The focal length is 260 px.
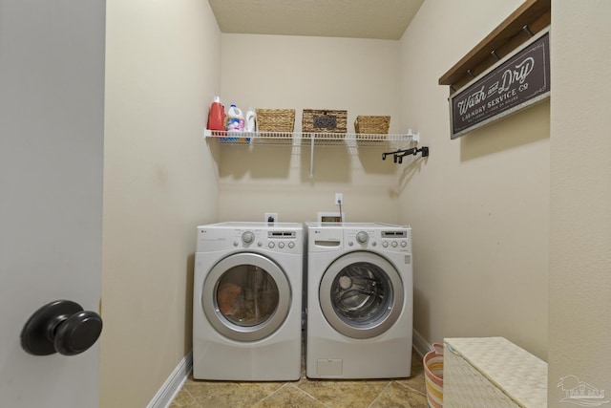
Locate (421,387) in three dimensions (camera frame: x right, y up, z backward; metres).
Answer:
(0.69, -1.09, -1.57)

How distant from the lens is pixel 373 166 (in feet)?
7.92

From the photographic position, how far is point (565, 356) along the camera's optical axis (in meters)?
0.51

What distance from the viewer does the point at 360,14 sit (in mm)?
2111

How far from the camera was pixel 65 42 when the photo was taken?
349mm

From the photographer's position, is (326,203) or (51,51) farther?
(326,203)

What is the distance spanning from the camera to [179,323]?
1.54 metres

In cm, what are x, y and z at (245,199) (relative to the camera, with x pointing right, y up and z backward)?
(-53, 4, -236)

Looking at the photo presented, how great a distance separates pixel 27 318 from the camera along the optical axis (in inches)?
12.0

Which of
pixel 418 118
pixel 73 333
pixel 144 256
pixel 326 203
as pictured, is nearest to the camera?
pixel 73 333

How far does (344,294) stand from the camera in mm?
1736

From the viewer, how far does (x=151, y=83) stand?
4.00 ft

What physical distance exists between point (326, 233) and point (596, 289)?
1233 millimetres

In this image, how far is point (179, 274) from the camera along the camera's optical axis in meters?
1.53

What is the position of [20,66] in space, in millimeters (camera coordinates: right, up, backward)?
(-321, 155, -297)

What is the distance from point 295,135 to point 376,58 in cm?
109

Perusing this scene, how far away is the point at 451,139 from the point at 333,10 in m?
1.41

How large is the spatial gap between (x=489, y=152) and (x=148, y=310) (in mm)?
1770

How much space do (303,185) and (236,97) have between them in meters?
0.99

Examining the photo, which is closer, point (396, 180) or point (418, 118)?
point (418, 118)

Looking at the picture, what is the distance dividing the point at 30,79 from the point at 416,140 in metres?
2.10

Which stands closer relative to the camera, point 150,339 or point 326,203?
point 150,339

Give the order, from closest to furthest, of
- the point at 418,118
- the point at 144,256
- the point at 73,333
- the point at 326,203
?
the point at 73,333 → the point at 144,256 → the point at 418,118 → the point at 326,203
